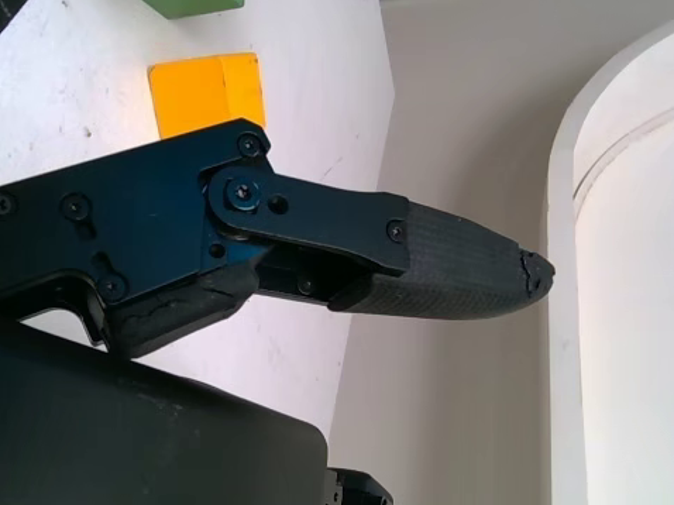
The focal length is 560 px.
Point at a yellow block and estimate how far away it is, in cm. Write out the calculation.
Position in the image: (203, 92)
Edges: (155, 101), (260, 88)
Size in pixels = sqrt((260 - 155)^2 + (101 - 88)^2) = 106 px
Real size ≈ 5.2 cm
Distance from the camera = focal length * real size / size in pixels = 560 * 5.2 / 106 = 27.5 cm
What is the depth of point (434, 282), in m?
0.10
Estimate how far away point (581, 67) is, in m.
0.71
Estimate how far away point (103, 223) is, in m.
0.08
